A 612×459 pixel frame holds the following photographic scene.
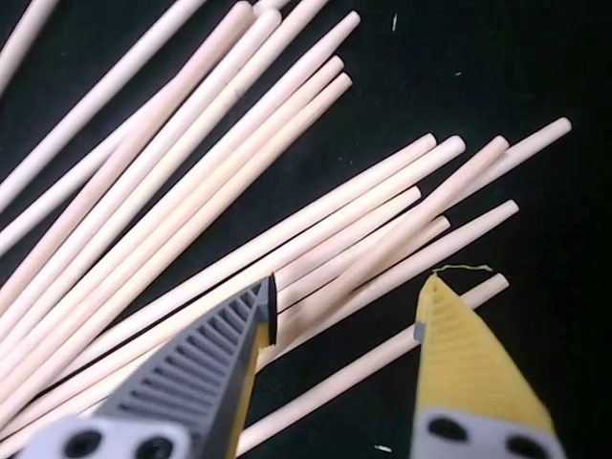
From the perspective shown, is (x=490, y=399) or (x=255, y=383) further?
(x=255, y=383)

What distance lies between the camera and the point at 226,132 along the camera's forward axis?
139 millimetres

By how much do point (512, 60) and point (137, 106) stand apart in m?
0.12

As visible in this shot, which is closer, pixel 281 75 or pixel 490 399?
pixel 490 399

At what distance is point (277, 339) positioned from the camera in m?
0.14

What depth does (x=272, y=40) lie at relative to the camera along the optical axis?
5.30 inches

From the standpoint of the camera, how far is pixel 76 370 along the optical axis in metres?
0.15

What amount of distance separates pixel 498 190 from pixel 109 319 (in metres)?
0.13

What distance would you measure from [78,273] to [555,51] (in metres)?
0.16

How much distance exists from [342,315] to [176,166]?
71 mm

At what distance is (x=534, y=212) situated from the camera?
128mm

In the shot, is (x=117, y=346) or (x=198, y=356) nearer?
(x=198, y=356)

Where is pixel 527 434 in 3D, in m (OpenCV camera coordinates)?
(0.039, 0.035, 0.073)

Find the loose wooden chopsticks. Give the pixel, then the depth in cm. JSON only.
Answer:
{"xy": [220, 192], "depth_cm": 13.8}

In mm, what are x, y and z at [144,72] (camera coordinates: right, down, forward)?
(-48, -49, 141)

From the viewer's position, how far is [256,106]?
0.447ft

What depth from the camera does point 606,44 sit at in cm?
12.5

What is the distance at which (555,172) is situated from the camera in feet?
0.42
